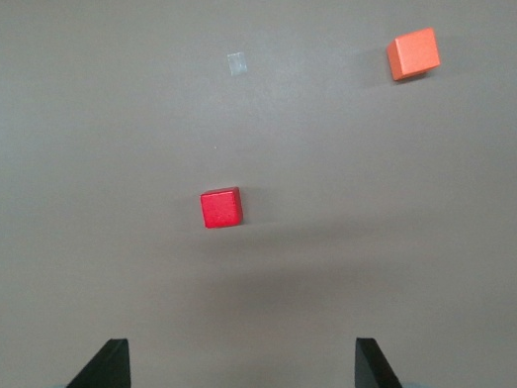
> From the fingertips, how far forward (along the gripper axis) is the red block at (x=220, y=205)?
38.2 centimeters from the fingertips.
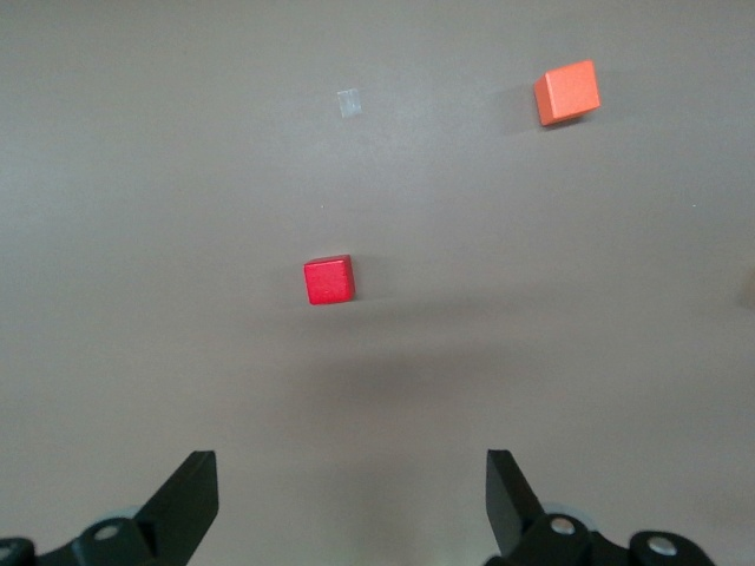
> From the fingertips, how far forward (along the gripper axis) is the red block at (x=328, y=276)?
37.3 centimeters from the fingertips.
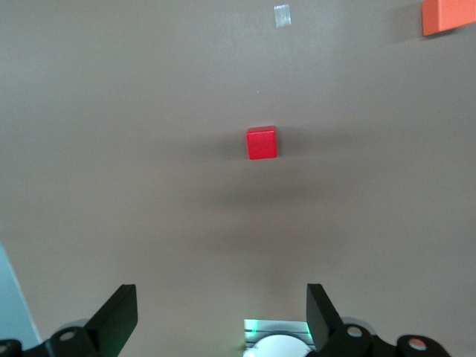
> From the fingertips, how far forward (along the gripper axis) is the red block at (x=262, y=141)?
34.1 centimeters from the fingertips.
